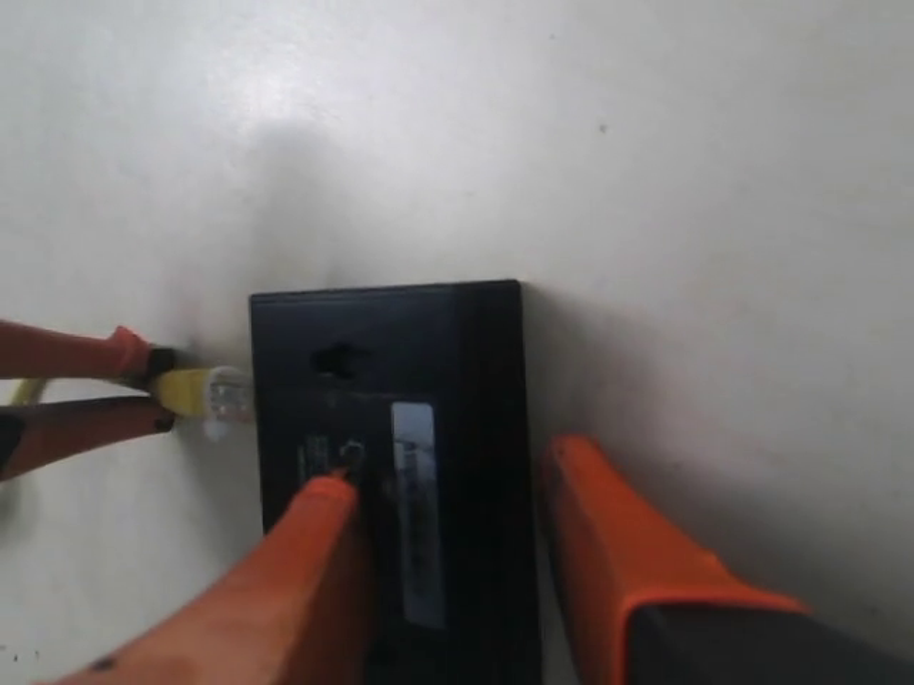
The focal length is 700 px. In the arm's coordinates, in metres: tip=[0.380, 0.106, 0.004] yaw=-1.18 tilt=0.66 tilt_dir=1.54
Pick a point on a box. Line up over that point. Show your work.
Box: pixel (430, 358)
Going straight down, the gripper lands at: (482, 500)
Offset right in the image: about -0.009 m
Offset up in the image: about 0.024 m
Image right, in the arm's axes = (cos(yaw), sin(yaw)) = (cos(-1.18), sin(-1.18)) = (0.381, -0.925)
Image up, in the arm's axes = (-sin(yaw), cos(yaw)) = (0.925, 0.381)
Move = offset right * image right + offset up * image up = -0.009 * (0.381, -0.925) + 0.024 * (0.925, 0.381) = (0.019, 0.017) m
New position = tip + move = (0.380, 0.106) + (0.019, 0.017) = (0.399, 0.123) m
Distance to move = sqrt(0.019^2 + 0.017^2) = 0.025 m
Already lined up (within 0.02 m)? 0.025 >= 0.02, so no
